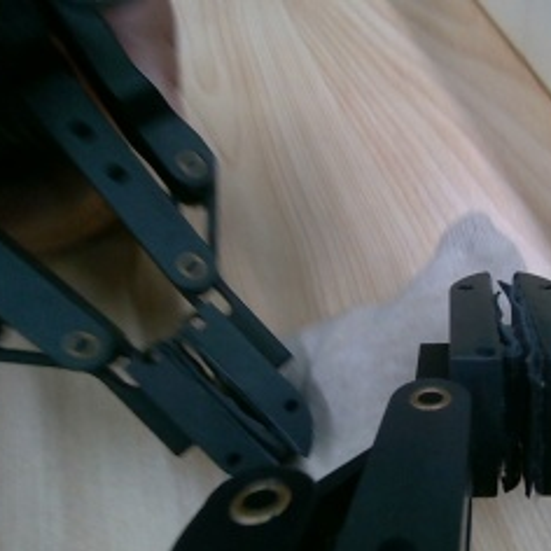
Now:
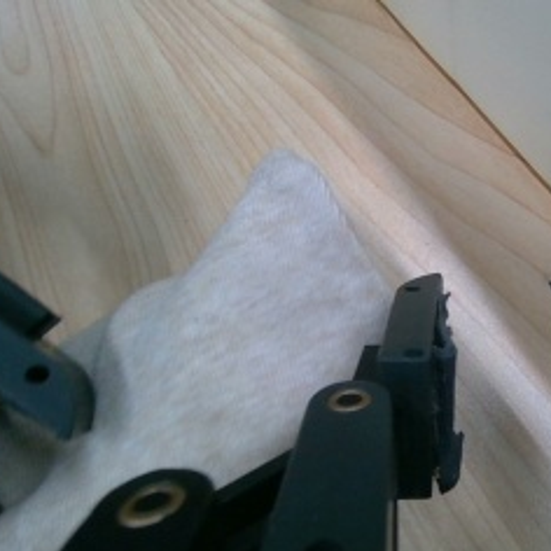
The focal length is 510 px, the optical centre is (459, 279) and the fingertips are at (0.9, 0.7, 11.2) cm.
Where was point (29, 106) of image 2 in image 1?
[218, 123]
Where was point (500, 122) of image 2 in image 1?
out of view
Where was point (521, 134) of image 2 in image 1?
out of view
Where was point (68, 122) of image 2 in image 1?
[250, 139]
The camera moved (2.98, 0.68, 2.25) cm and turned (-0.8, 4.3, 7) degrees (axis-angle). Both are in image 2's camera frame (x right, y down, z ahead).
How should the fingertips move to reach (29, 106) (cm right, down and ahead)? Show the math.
Same point in image 1: (218, 123)
Lens distortion: small
With the camera's turn undone = (218, 123) rotated by (0.8, -4.3, -7) degrees = (150, 143)
Shift in x = 150 − 29 = 121 px
Pixels from centre = 150 − 459 = -309 px
Depth = (focal length × move right − pixels from centre × move ahead) ÷ shift = (510 × 2.98 − (-309) × 2.25) ÷ 121 = (1519.8 − (-695.25)) ÷ 121 = 2215.05 ÷ 121 = 18.3 cm
Right of the camera ≈ -15.6 cm
Down from the camera ≈ -6.3 cm
Offset = (right, down, depth) − fingertips = (-15.6, -6.3, 18.3) − (0.9, 0.7, 11.2) = (-16.5, -7.0, 7.1) cm
Between the fingers? no
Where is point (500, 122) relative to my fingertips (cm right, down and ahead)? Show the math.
Same point in image 1: out of view, so can't triangulate
Depth by eye ≈ 16.8 cm
Right of the camera = (x − centre x) × depth ÷ focal length = (500 − 459) × 16.8 ÷ 510 = 1.4 cm
Down from the camera = (y − centre y) × depth ÷ focal length = (122 − 279) × 16.8 ÷ 510 = -5.2 cm
Offset = (right, down, depth) − fingertips = (1.4, -5.2, 16.8) − (0.9, 0.7, 11.2) = (0.5, -5.9, 5.6) cm
Between the fingers? no
